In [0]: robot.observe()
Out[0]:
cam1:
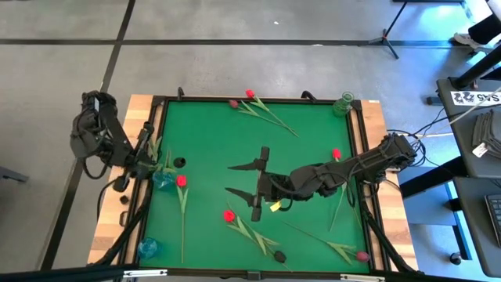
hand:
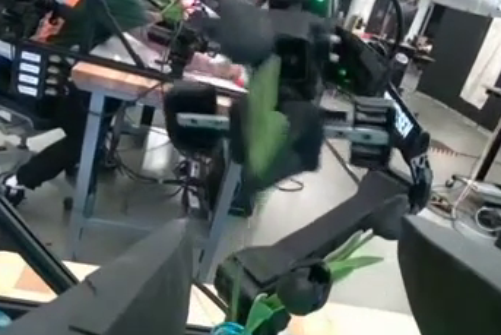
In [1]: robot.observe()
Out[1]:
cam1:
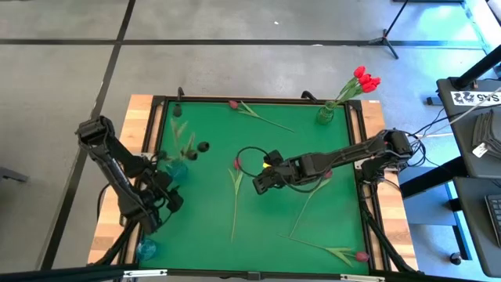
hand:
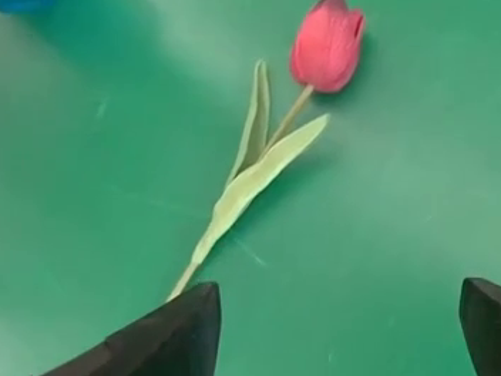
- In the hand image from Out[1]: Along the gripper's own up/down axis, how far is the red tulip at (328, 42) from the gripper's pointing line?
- Target offset 5.7 centimetres up.
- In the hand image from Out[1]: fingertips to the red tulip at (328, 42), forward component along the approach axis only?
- The red tulip at (328, 42) is 14.9 centimetres ahead.
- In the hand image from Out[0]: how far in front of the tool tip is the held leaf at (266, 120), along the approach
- Around 25.1 centimetres to go.
